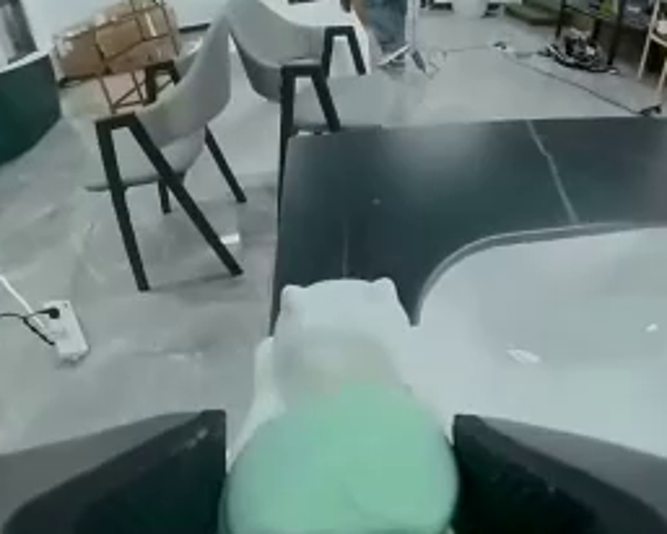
The estimated depth of pixel [73, 71] from the camera is 319.8 centimeters.
The estimated depth of pixel [502, 149] from the camera is 34.2 centimeters.
The estimated depth of pixel [634, 317] from the camera is 28.0 centimeters.
The estimated depth of pixel [253, 32] from the camera is 110.6 centimeters.
The estimated depth of pixel [463, 50] from the camera is 298.3 centimeters.
The estimated depth of pixel [162, 257] from the camera is 137.9 centimeters.
The photo places pixel [349, 257] at a depth of 27.4 centimeters.
